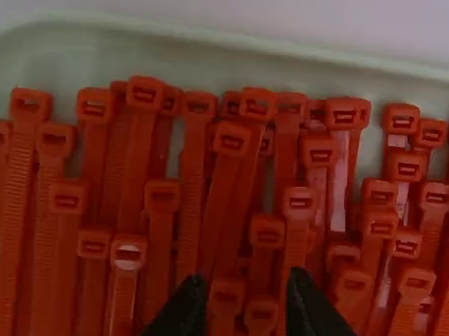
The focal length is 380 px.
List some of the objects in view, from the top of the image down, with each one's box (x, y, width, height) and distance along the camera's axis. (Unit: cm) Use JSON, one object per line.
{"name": "red cable tie", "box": [147, 85, 36, 94], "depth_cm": 10.4}
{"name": "red cable tie", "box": [214, 87, 61, 190], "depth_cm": 10.3}
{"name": "red cable tie", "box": [175, 91, 68, 193], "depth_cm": 10.5}
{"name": "red cable tie", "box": [274, 92, 33, 122], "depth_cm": 10.6}
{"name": "red cable tie", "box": [325, 97, 47, 138], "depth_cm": 10.4}
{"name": "red cable tie", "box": [198, 120, 55, 160], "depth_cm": 10.3}
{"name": "red cable tie", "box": [300, 133, 39, 152], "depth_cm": 10.5}
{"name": "red cable tie", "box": [143, 179, 37, 146], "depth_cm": 10.5}
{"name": "red cable tie", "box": [248, 214, 37, 82], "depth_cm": 10.6}

